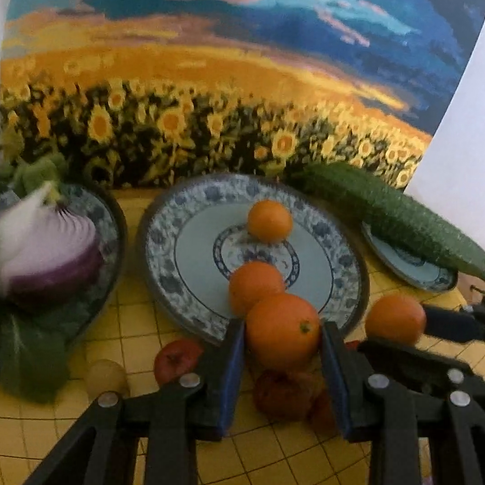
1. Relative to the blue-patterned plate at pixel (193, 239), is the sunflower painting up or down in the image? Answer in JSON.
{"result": "up"}
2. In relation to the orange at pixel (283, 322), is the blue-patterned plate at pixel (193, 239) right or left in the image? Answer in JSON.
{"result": "left"}
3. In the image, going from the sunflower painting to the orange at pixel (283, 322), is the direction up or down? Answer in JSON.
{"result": "down"}
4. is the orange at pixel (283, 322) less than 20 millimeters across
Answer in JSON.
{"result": false}
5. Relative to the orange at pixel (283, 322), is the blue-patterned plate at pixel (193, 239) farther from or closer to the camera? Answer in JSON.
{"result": "farther"}
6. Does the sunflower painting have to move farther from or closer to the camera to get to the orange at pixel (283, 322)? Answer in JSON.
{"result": "closer"}
